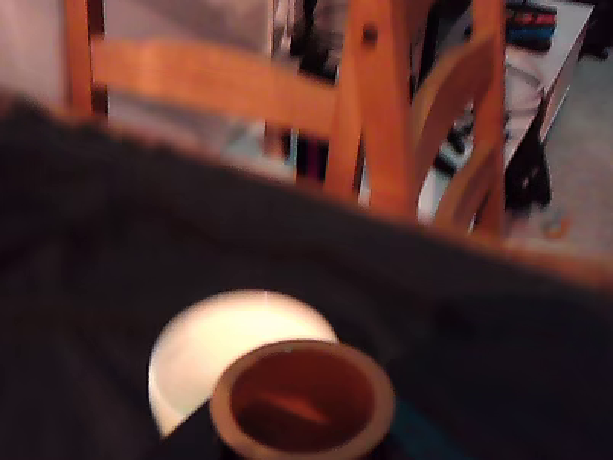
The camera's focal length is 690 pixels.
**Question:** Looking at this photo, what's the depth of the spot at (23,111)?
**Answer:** The depth is 70.9 cm.

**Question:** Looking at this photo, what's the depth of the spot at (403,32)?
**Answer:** The depth is 64.0 cm.

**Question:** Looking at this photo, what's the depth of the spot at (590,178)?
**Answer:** The depth is 183.6 cm.

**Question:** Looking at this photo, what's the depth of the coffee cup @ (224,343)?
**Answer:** The depth is 34.2 cm.

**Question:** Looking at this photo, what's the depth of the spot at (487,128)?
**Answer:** The depth is 88.4 cm.

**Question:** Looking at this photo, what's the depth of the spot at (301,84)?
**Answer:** The depth is 72.4 cm.

